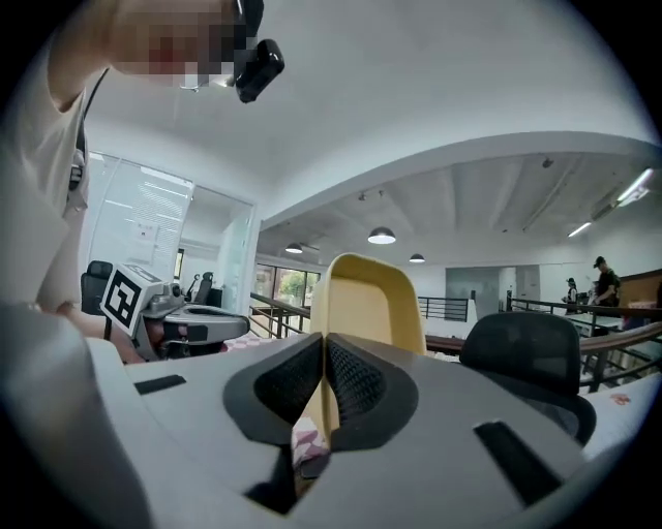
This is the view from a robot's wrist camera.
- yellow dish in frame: True
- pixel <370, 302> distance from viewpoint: 17 centimeters
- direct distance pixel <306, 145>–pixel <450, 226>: 526 centimeters
